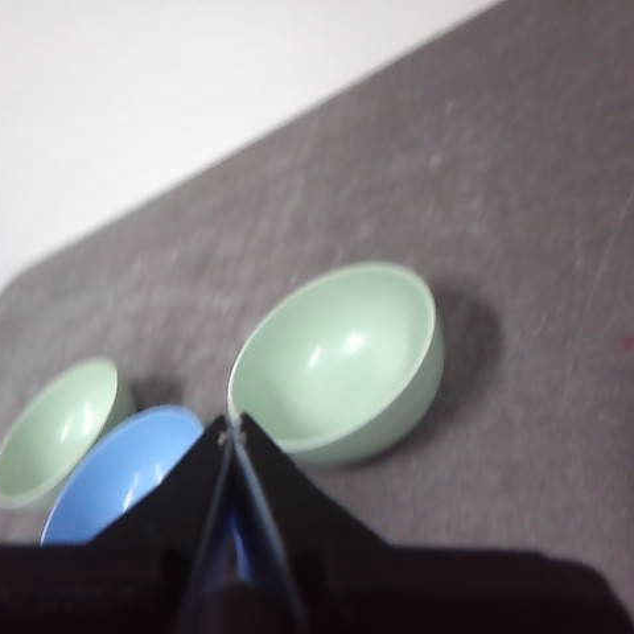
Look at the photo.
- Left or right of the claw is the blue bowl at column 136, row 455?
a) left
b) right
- a
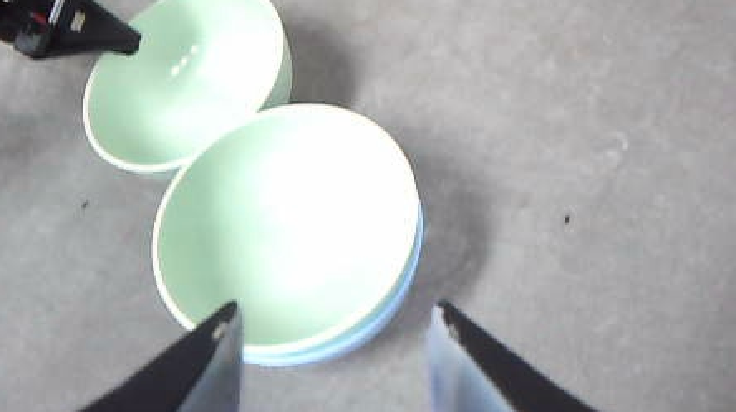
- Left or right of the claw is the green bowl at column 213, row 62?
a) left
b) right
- a
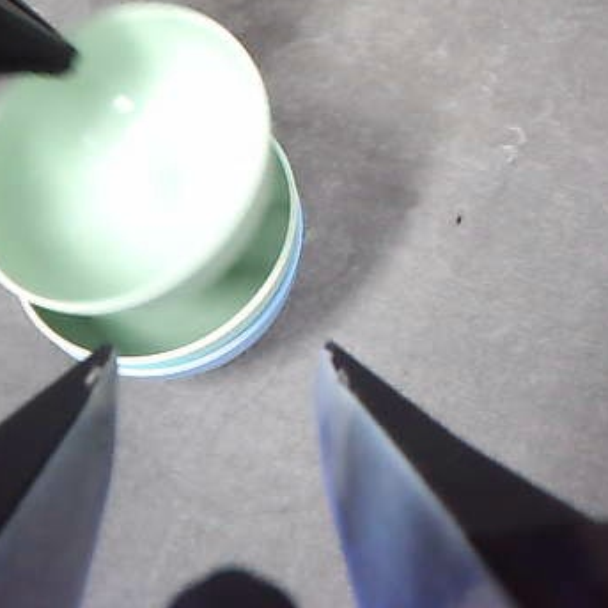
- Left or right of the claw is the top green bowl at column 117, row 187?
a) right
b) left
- b
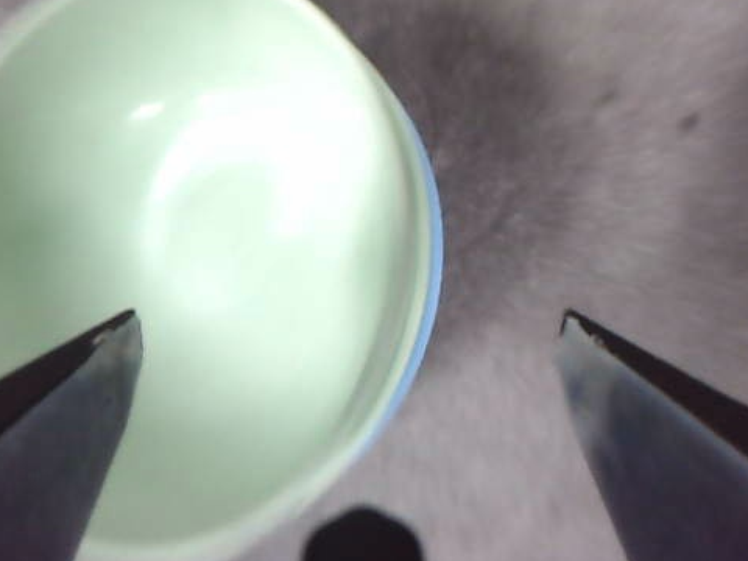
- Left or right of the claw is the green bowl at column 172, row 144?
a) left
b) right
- a
